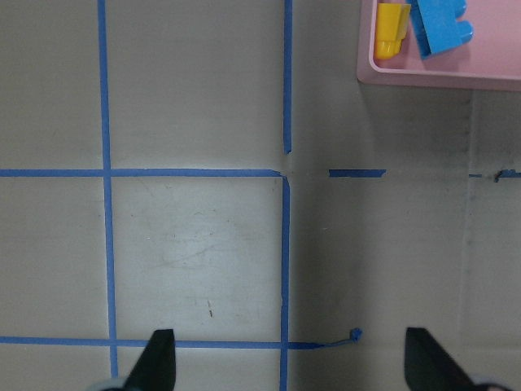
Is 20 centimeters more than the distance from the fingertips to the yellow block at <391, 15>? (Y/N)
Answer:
N
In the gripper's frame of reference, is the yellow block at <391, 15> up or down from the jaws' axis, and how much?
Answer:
up: 22.8 centimeters
